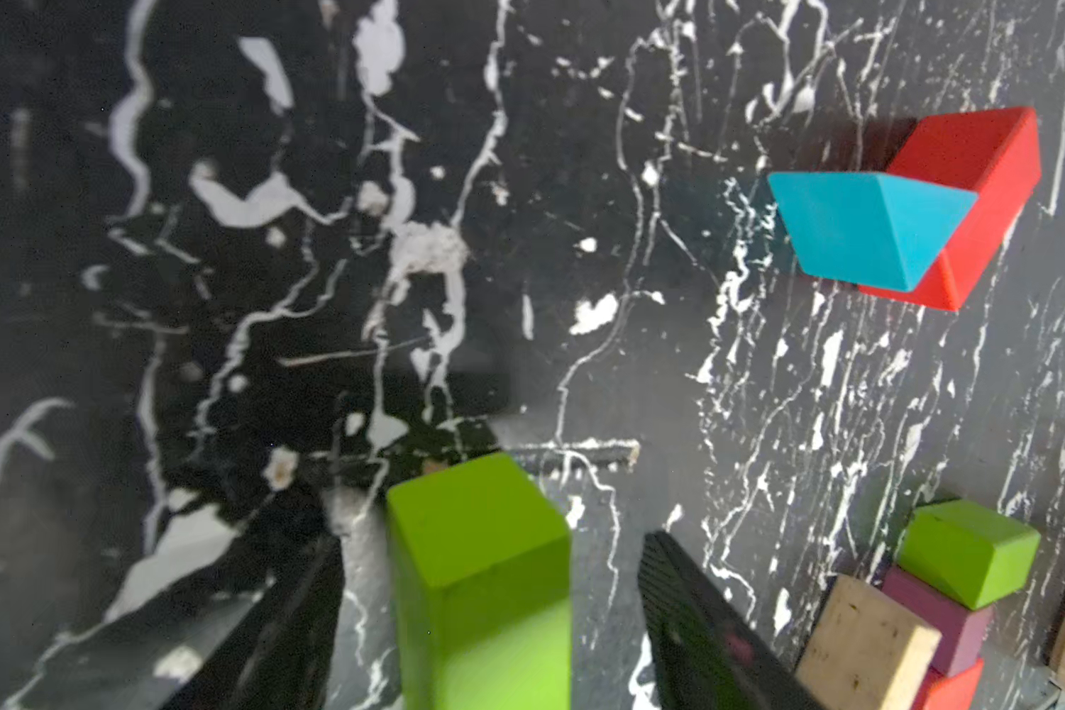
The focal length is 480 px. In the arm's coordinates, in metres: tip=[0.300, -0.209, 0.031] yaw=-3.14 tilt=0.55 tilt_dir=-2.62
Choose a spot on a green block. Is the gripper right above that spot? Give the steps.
Green block: pixel (477, 581)
Where the gripper would land: (494, 561)
Error right in the image ~ -0.009 m
Error up in the image ~ 0.008 m (measured parallel to the ground, though from here the point appears below the landing spot)
Image right, in the arm's axes = (cos(yaw), sin(yaw)) = (cos(-3.14), sin(-3.14)) = (-1.000, -0.002)
Image up, in the arm's axes = (-sin(yaw), cos(yaw)) = (0.002, -1.000)
Move = error right * image right + error up * image up = -0.009 * (-1.000, -0.002) + 0.008 * (0.002, -1.000) = (0.009, -0.008) m
Goal = tip + move = (0.300, -0.209) + (0.009, -0.008) = (0.309, -0.217) m
Length of the move = sqrt(0.009**2 + (-0.008)**2) = 0.012 m
Lined up (within 0.02 m)? 0.012 < 0.02, so yes
